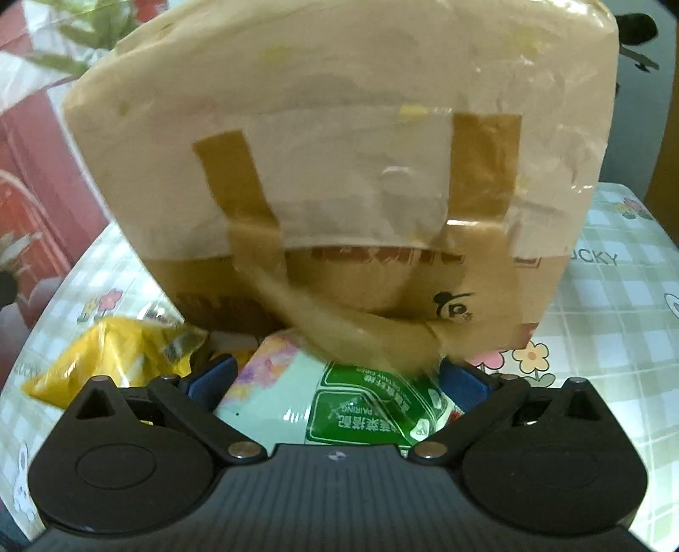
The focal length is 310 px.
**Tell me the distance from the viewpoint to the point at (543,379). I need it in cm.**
18.2

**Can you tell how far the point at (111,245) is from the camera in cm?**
41.9

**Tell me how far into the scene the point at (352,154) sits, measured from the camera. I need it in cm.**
12.0

